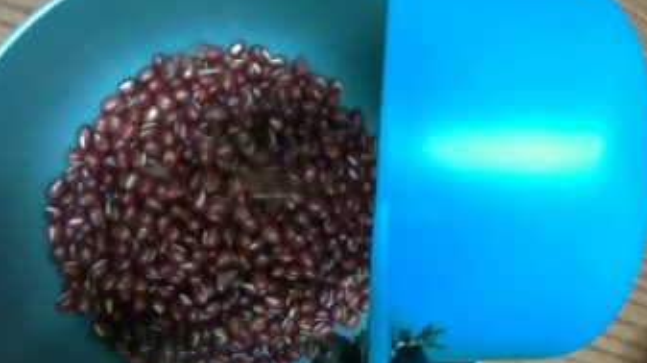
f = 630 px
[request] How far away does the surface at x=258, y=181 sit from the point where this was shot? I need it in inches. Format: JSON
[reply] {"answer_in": 9}
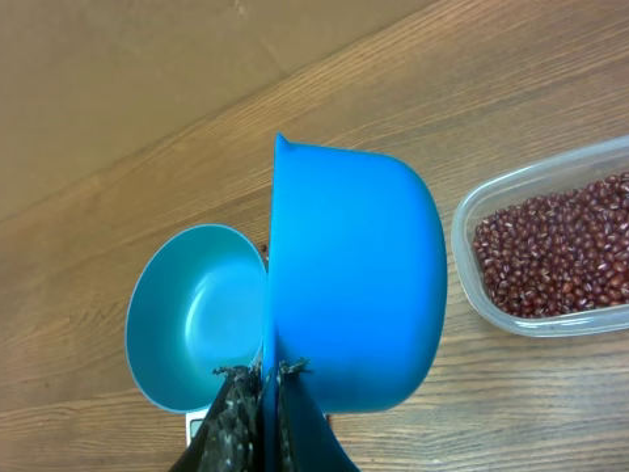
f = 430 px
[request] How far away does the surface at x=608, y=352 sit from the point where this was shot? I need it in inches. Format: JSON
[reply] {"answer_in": 13}
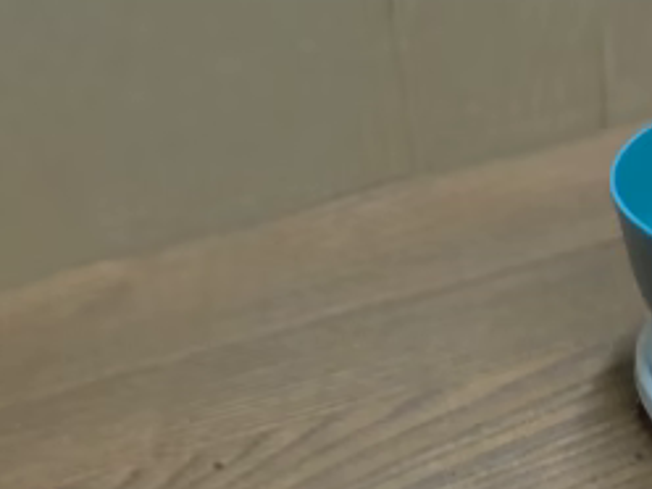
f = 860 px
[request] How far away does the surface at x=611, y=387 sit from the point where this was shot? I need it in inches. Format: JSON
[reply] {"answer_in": 15}
